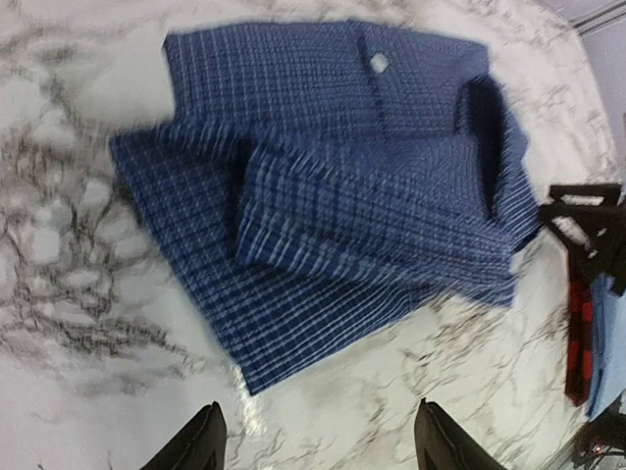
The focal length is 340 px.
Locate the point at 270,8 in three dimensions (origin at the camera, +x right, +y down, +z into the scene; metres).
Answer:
(-0.033, -0.175, 0.226)

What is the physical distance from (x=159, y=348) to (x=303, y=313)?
8.8cm

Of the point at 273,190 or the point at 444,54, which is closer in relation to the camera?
the point at 273,190

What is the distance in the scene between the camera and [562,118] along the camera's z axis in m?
0.377

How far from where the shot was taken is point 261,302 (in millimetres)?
185

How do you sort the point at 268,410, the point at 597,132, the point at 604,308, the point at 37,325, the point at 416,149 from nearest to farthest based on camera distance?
the point at 37,325
the point at 268,410
the point at 416,149
the point at 604,308
the point at 597,132

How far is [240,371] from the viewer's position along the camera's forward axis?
0.643ft

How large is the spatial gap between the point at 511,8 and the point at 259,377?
55.1 centimetres

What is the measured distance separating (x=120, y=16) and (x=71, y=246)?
161mm

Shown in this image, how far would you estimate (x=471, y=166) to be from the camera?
24.5cm

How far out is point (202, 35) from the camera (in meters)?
0.194

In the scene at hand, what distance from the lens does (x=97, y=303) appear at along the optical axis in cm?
16.9

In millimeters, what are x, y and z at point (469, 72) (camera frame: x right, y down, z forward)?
(147, -154, 278)

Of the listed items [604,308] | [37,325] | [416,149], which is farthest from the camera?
[604,308]

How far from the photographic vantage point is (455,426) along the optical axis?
7.2cm

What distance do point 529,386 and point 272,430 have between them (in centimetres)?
28.6

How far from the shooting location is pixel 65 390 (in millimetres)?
154

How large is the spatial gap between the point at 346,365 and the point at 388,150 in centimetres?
14.9

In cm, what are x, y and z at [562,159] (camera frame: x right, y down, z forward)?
(32.5, -10.1, 36.1)

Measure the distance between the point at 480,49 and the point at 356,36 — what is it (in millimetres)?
162

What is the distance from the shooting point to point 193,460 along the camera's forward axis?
0.217 ft

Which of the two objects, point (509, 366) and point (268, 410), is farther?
point (509, 366)

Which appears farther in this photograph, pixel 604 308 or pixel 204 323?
pixel 604 308
